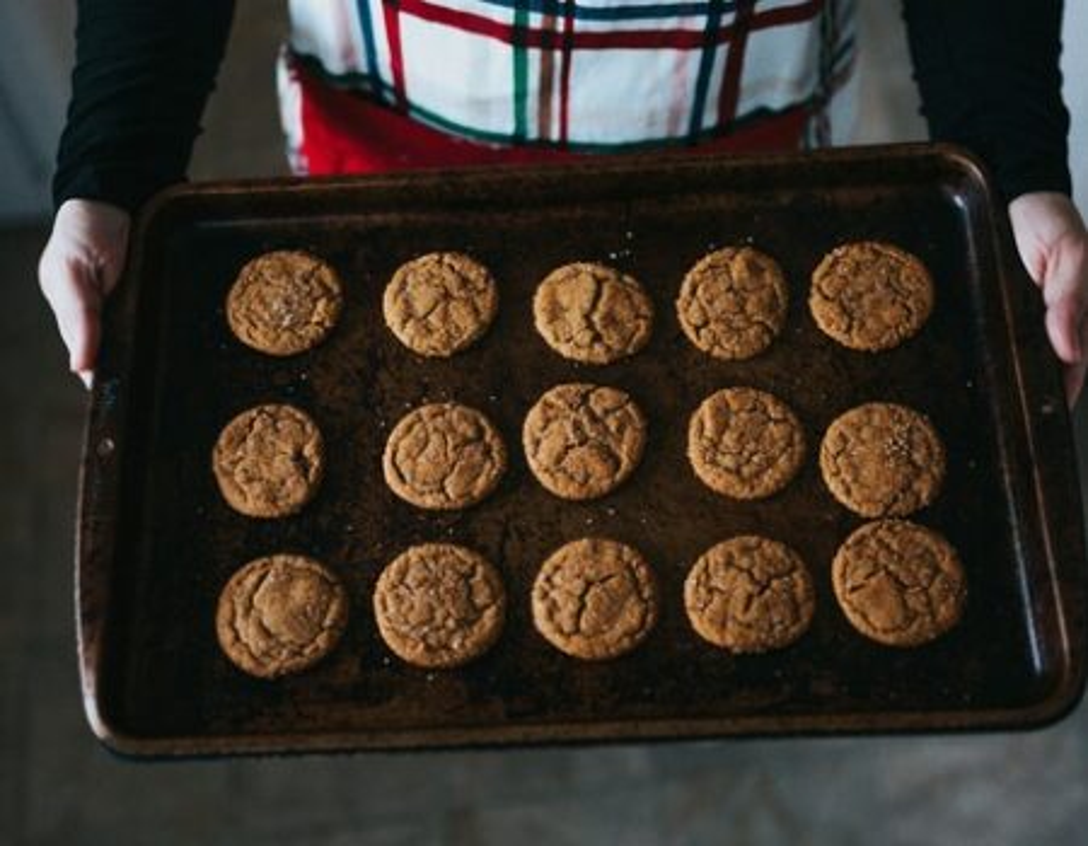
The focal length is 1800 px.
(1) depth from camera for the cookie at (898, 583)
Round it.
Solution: 0.81 m or so.
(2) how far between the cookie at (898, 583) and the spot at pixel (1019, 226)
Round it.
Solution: 0.17 m or so.
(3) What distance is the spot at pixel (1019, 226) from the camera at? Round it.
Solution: Roughly 0.83 m.
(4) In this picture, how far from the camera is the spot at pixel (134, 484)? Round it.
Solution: I'd say 0.83 m.
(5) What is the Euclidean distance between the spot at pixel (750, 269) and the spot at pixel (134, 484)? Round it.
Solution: approx 0.31 m
